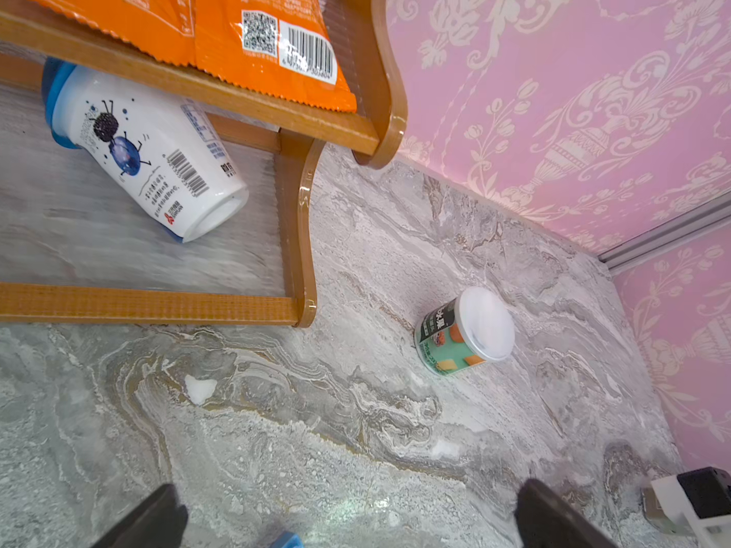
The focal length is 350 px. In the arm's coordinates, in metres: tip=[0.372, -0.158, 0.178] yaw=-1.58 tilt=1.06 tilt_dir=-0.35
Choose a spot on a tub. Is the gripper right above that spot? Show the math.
Tub: at (465, 331)
Spot straight below the gripper: (217, 500)
Error right in the picture: about 0.171 m
Error up in the picture: about 0.121 m
Picture right, in the arm's axes = (cos(yaw), sin(yaw)) = (cos(-1.58), sin(-1.58)) = (-0.009, -1.000)
Picture up, in the arm's axes = (-sin(yaw), cos(yaw)) = (1.000, -0.009)
Move = error right * picture right + error up * picture up = 0.171 * (-0.009, -1.000) + 0.121 * (1.000, -0.009) = (0.119, -0.172) m
Target = tip + move = (0.372, -0.158) + (0.119, -0.172) = (0.491, -0.330) m
Length of the move = sqrt(0.119^2 + (-0.172)^2) = 0.209 m
Lined up (within 0.02 m)? 0.209 >= 0.02, so no
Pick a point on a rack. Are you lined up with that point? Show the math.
Rack: at (76, 303)
Spot straight below the gripper: (217, 500)
Error right in the picture: about -0.103 m
Error up in the picture: about 0.097 m
Picture right, in the arm's axes = (cos(yaw), sin(yaw)) = (cos(-1.58), sin(-1.58)) = (-0.009, -1.000)
Picture up, in the arm's axes = (-sin(yaw), cos(yaw)) = (1.000, -0.009)
Move = error right * picture right + error up * picture up = -0.103 * (-0.009, -1.000) + 0.097 * (1.000, -0.009) = (0.098, 0.102) m
Target = tip + move = (0.372, -0.158) + (0.098, 0.102) = (0.470, -0.056) m
Length of the move = sqrt(0.098^2 + 0.102^2) = 0.141 m
Lined up (within 0.02 m)? 0.141 >= 0.02, so no
